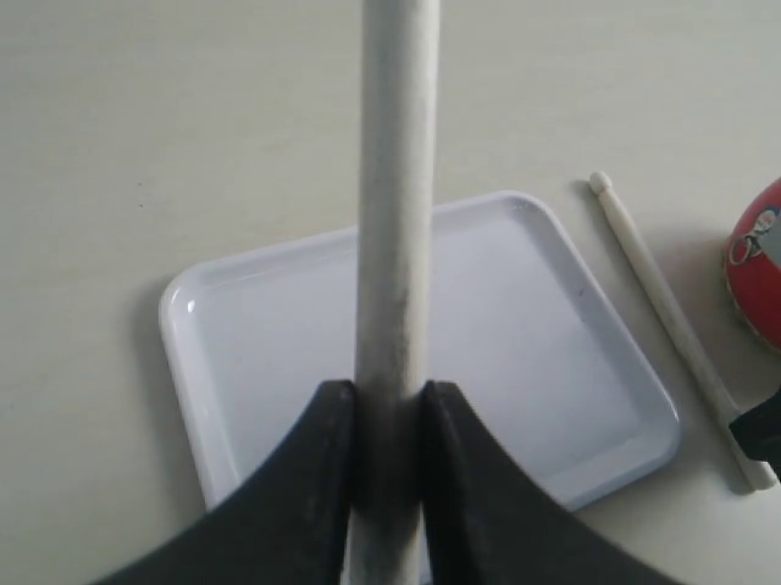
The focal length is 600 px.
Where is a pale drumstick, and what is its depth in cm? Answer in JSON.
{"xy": [758, 472], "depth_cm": 34.8}
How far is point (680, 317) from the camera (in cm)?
39.7
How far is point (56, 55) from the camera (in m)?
0.42
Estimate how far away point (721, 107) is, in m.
0.52
